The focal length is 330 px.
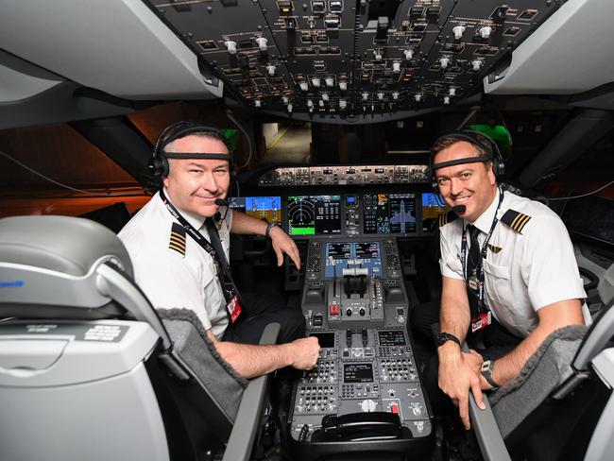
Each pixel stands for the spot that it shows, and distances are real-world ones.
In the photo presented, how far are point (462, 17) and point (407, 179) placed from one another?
1351 millimetres

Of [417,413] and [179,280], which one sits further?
[417,413]

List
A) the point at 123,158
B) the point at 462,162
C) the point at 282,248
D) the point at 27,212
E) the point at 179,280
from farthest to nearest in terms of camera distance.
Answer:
1. the point at 27,212
2. the point at 123,158
3. the point at 282,248
4. the point at 462,162
5. the point at 179,280

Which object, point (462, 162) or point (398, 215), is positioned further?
point (398, 215)

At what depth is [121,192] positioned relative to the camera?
20.9 ft

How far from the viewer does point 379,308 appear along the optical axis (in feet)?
6.73

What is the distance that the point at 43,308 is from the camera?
2.02ft

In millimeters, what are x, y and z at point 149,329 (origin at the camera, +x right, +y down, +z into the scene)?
(-319, 200, 672)

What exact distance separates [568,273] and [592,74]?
1000mm

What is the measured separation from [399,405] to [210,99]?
75.0 inches

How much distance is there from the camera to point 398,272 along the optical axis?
7.68 ft

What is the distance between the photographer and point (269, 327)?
1.46m

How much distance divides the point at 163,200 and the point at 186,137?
28 centimetres

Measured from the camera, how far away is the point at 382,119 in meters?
2.43

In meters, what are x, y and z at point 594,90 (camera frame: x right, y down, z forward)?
(1.55, -0.75, 1.78)

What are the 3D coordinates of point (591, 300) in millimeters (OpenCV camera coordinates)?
(1857, 459, 2158)

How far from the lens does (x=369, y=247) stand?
8.16 ft

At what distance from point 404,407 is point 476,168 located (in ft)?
3.55

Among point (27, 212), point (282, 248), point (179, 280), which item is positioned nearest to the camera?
point (179, 280)

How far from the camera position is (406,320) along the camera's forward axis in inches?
79.1

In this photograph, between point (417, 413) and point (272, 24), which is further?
point (417, 413)

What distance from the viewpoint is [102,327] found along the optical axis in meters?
0.65

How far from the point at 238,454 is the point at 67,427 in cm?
45
